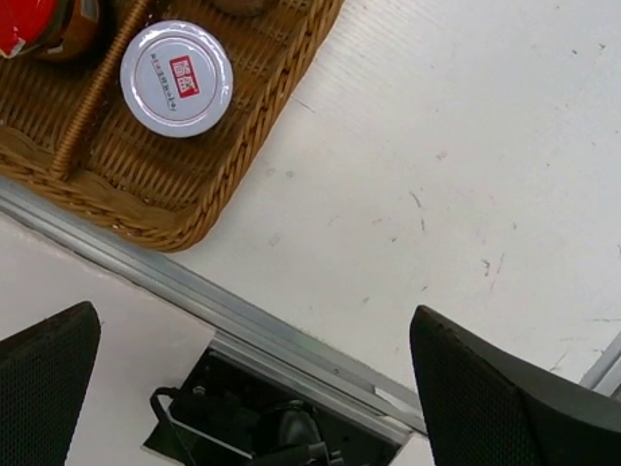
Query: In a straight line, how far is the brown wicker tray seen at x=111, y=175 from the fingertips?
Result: 27.7 cm
